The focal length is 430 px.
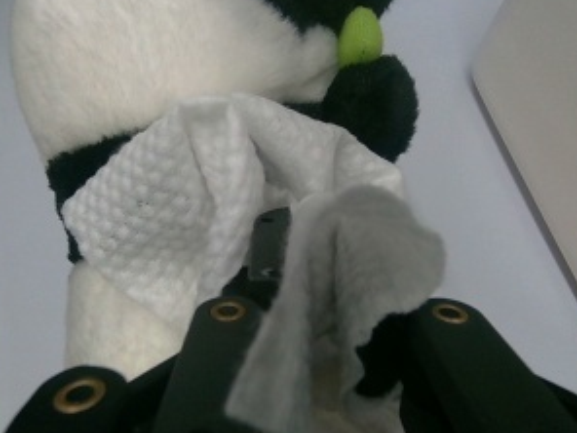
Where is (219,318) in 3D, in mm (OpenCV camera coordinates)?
(-12, 17, 72)

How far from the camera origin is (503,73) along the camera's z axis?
0.896 ft

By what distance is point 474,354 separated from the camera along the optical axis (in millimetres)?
63

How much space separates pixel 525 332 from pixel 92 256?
22.7 cm

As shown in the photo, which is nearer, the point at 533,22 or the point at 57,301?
the point at 57,301

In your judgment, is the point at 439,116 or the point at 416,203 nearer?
the point at 416,203

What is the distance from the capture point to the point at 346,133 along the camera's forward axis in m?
0.114

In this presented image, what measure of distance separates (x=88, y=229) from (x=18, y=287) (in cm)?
14.5

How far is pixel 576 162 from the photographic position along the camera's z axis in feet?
0.758

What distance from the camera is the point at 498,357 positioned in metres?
0.063

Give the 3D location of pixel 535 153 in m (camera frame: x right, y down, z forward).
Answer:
(0.148, -0.038, 0.259)

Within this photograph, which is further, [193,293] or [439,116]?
[439,116]

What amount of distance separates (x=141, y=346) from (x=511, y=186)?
0.841ft

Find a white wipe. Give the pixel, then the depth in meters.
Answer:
(180, 201), 0.100 meters

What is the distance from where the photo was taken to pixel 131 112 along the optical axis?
0.110m

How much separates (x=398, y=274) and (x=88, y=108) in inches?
3.80

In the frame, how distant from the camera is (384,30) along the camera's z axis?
337 mm

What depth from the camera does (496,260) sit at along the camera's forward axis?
0.837ft
